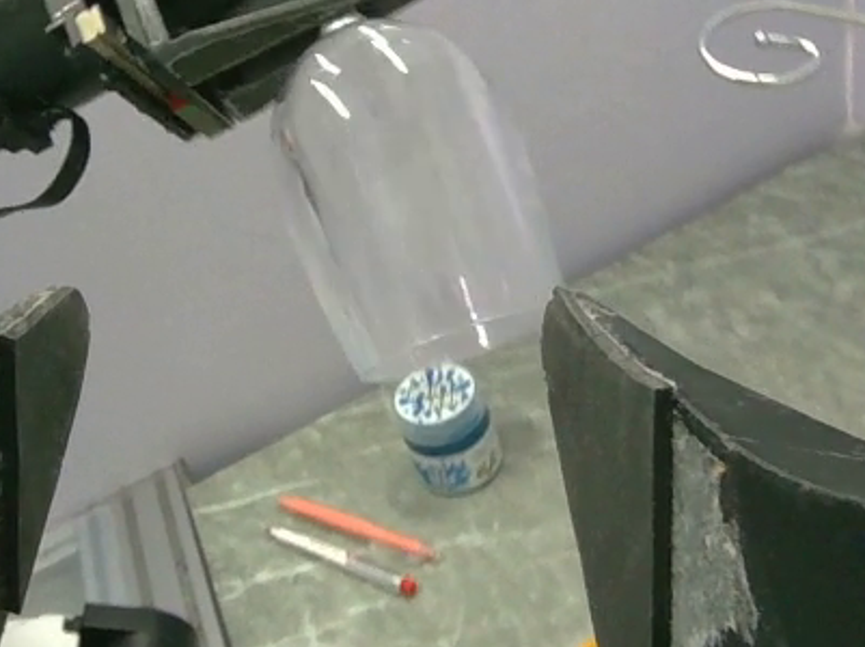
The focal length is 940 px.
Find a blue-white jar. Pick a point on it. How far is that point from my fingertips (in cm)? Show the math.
Where the fingertips would meet: pixel (312, 316), depth ~ 14.9 cm
Blue-white jar: pixel (443, 417), depth ~ 63.5 cm
Ahead = object depth - fingertip depth = 63.5 - 14.9 = 48.6 cm
Right of the fingertips ~ 7.0 cm
Down from the fingertips ~ 13.0 cm
Distance = sqrt(ahead**2 + right**2 + down**2) = sqrt(48.6**2 + 7.0**2 + 13.0**2) = 50.8 cm
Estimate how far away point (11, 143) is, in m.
0.30
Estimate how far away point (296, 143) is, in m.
0.26
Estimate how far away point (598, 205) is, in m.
0.83
